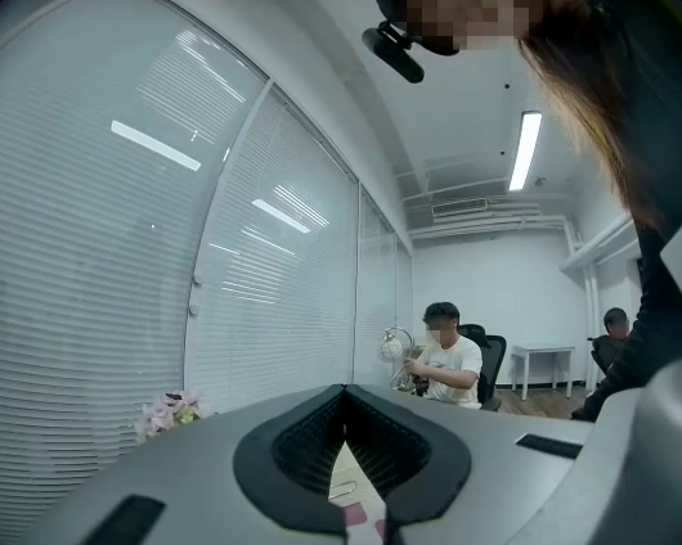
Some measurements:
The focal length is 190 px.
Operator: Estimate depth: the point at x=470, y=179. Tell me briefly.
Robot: Measured from the camera, the point at x=470, y=179 is 2.75 m away.
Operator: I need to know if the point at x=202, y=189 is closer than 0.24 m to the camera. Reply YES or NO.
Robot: NO
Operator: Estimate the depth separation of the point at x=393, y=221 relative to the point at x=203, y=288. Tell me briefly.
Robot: Measured from the camera, the point at x=393, y=221 sits behind the point at x=203, y=288 by 2.00 m.
